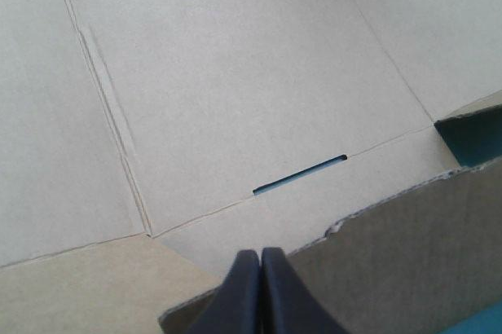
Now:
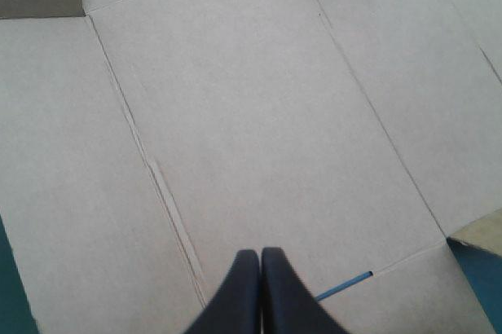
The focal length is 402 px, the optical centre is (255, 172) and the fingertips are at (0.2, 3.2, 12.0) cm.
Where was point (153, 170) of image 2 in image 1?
[84, 36]
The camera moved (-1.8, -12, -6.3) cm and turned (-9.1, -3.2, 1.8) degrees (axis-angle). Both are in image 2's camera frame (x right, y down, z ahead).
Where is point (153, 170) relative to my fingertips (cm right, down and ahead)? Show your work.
Match in image 1: (84, 36)
Lens distortion: small
With the camera's turn undone = (84, 36) rotated by (9.1, 3.2, -1.8) degrees = (94, -30)
Parallax in y = -30 - 170 = -200 px
Pixels from centre = -30 - 172 = -202 px
Depth = (focal length · move down - pixels from centre · move ahead) / parallax = (402 · (-12) - (-202) · (-6.3)) / (-200) = (-4824 - 1272.6) / (-200) = -6096.6 / (-200) = 30.5 cm
Right of the camera = (x - centre x) · depth / focal length = (153 - 255) · 30.5 / 402 = -7.7 cm
Down from the camera = (y - centre y) · depth / focal length = (170 - 172) · 30.5 / 402 = -0.2 cm
From the fingertips = (right, down, depth) - fingertips = (-7.7, -0.2, 30.5) - (0.2, 3.2, 12.0) = (-7.9, -3.4, 18.5) cm
If I closed now, would that point be between the fingertips? no
